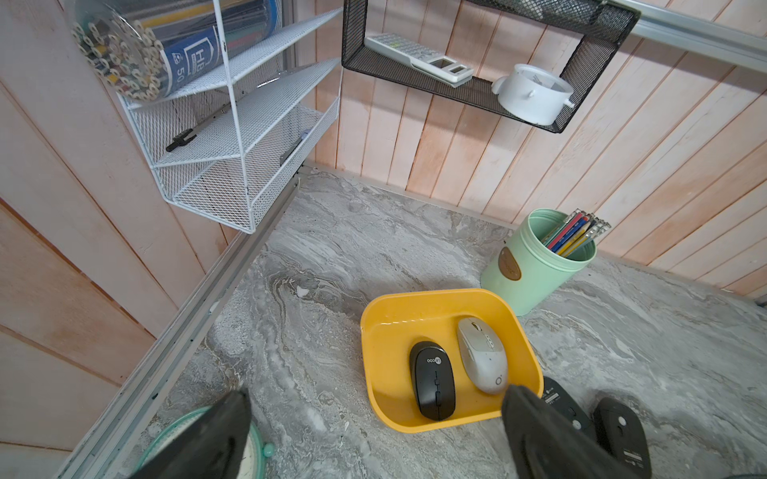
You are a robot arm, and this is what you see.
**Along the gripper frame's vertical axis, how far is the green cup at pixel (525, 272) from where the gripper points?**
down by 13.1 cm

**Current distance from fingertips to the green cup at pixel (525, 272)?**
38.6 cm

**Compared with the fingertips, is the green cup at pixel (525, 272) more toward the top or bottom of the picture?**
top

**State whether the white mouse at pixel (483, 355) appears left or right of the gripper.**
right

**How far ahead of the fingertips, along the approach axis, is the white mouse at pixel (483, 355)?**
21.1 cm

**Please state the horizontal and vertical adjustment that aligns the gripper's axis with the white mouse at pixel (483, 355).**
right by 15.2 cm and down by 21.5 cm

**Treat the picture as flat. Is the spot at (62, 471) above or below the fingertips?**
below

